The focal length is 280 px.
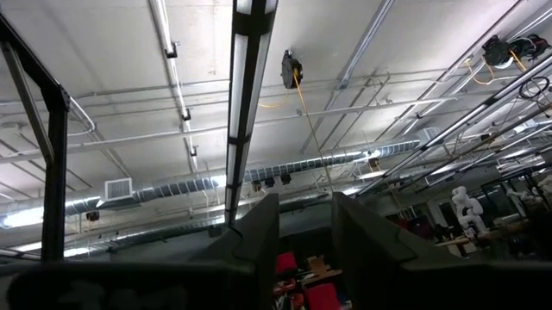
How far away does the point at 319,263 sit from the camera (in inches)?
189.65

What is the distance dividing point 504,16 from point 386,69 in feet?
4.13

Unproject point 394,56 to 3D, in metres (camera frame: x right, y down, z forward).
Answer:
(1.351, -1.156, 3.203)

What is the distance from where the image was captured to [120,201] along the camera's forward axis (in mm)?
3933

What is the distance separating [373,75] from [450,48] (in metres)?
0.94

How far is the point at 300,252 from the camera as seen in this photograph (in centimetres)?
495.6

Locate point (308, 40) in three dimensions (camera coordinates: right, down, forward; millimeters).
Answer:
(301, -1124, 2705)

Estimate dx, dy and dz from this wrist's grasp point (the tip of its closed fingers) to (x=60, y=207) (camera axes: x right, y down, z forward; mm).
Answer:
(-577, 116, 614)

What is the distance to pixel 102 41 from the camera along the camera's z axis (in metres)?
2.19

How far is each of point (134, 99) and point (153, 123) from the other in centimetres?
44.3

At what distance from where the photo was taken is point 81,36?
83.17 inches

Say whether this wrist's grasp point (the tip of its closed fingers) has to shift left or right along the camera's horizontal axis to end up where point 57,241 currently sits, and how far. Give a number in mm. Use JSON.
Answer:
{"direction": "left", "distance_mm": 552}

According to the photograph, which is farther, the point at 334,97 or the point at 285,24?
the point at 334,97

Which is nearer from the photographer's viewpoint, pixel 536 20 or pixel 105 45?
pixel 105 45

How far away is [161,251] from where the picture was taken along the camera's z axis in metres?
5.15

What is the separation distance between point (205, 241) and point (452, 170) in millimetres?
4900

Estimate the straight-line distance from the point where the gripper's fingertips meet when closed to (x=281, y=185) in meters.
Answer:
5.37

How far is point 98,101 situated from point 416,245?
3279mm

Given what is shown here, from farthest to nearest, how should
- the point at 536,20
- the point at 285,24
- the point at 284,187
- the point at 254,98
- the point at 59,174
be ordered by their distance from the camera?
the point at 284,187 > the point at 536,20 > the point at 285,24 > the point at 254,98 > the point at 59,174

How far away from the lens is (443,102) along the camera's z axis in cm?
445.2

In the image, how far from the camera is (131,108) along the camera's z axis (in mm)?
2962

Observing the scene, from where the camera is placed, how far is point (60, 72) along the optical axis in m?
2.36

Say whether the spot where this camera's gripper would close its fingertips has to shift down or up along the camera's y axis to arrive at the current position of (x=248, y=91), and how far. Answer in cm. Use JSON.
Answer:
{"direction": "up", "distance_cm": 43.8}

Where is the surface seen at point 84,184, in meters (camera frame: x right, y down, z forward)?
(-2.841, 0.415, 4.074)

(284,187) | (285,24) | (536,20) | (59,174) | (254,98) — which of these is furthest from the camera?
(284,187)

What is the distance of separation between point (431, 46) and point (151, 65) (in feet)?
9.90

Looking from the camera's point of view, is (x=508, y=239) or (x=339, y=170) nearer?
(x=508, y=239)
